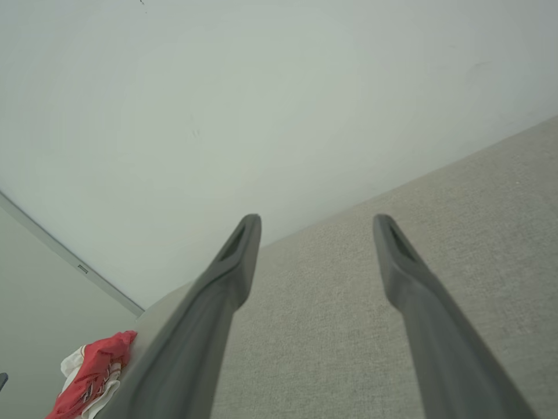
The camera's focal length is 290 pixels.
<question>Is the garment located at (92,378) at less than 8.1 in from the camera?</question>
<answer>nope</answer>
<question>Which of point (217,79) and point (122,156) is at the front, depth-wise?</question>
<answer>point (217,79)</answer>
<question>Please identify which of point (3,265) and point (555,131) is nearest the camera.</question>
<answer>point (555,131)</answer>
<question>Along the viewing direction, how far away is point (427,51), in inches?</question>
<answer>approx. 18 in</answer>
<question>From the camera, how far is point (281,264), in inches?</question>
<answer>approx. 18 in</answer>
